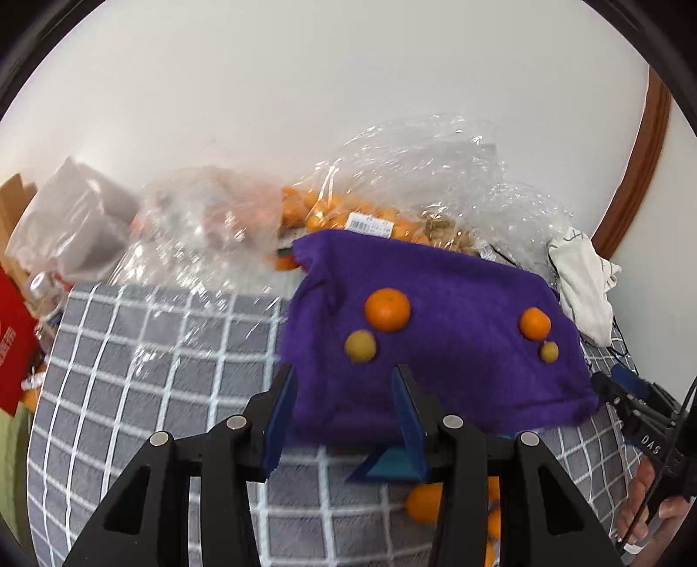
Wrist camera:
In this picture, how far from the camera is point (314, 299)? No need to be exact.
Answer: 0.21 metres
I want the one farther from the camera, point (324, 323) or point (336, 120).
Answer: Point (336, 120)
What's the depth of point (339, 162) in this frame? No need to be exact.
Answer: 0.31 metres
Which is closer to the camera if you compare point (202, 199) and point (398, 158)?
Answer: Point (202, 199)
